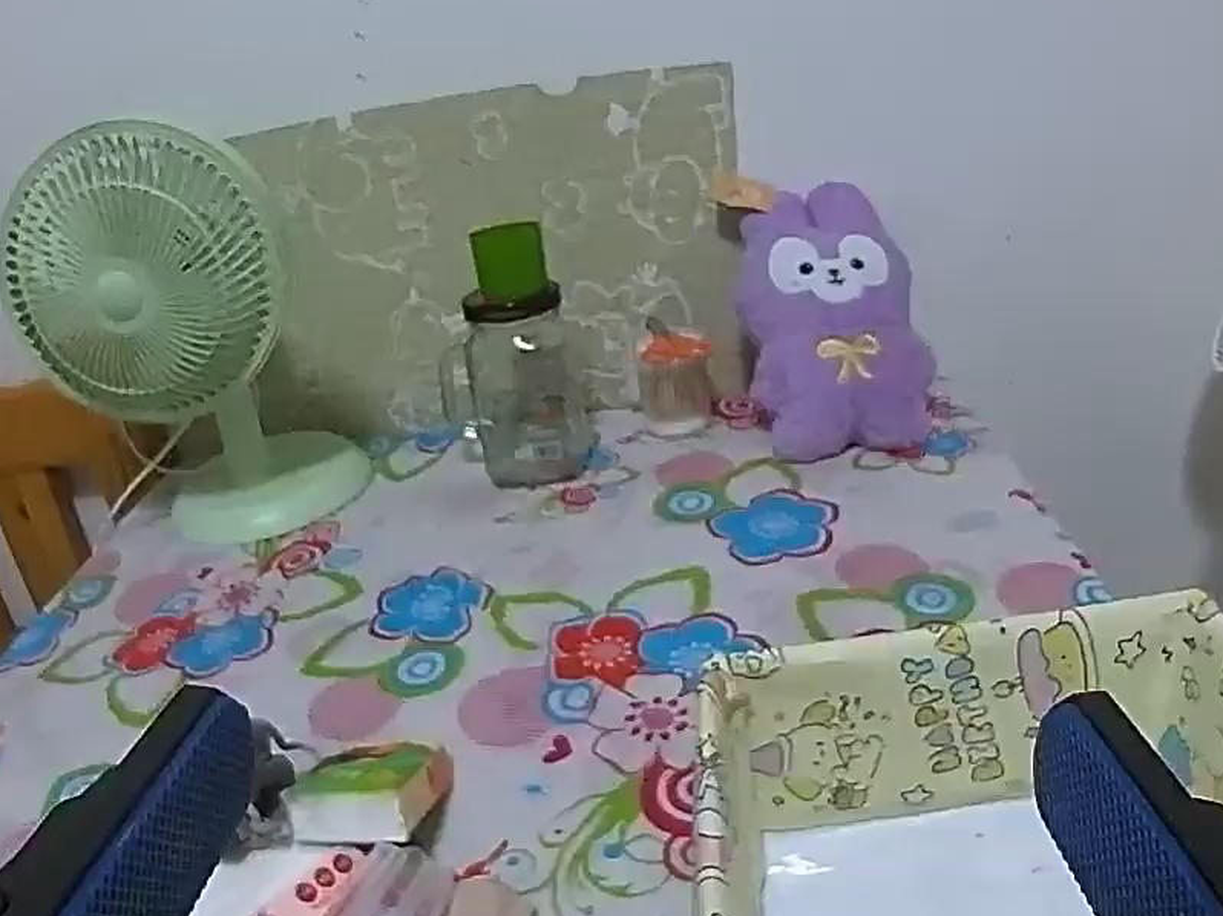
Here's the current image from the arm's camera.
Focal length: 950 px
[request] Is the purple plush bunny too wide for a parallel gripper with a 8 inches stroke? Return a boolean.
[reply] false
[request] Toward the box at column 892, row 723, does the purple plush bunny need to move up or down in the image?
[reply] down
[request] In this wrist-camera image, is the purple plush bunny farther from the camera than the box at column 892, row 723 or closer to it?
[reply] farther
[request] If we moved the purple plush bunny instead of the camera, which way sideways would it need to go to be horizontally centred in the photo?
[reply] left
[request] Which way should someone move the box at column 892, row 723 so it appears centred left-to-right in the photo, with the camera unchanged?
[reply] left
